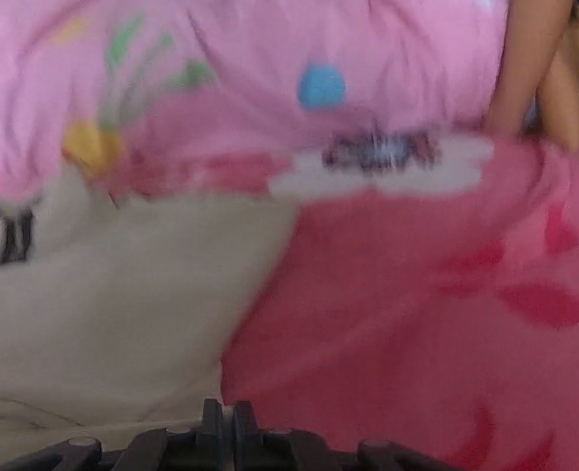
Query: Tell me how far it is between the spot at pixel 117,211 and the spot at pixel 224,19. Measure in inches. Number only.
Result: 8.4
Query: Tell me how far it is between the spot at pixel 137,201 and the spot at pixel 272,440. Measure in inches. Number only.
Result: 11.5
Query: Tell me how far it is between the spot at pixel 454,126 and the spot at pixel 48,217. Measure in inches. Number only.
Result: 16.0
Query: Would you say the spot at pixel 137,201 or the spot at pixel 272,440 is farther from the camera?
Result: spot at pixel 137,201
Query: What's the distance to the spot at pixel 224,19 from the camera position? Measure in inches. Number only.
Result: 15.3
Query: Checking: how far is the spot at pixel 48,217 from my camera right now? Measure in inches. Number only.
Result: 13.2
